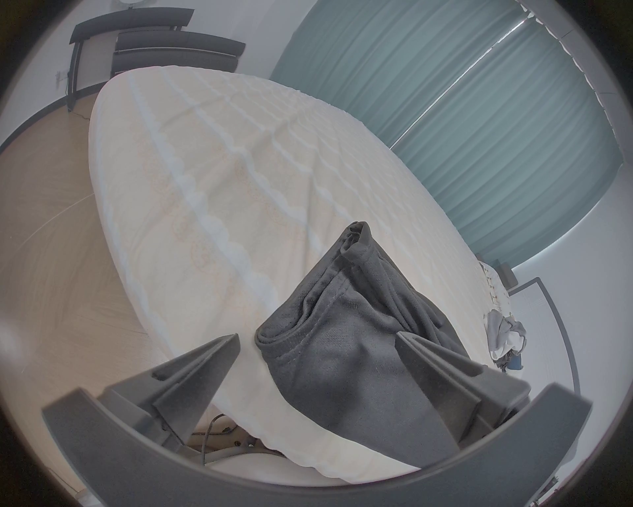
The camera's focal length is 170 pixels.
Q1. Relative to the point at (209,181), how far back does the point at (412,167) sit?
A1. 1157 millimeters

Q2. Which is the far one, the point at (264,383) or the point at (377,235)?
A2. the point at (377,235)

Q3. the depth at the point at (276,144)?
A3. 226 millimeters

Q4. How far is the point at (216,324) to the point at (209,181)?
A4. 121 millimeters

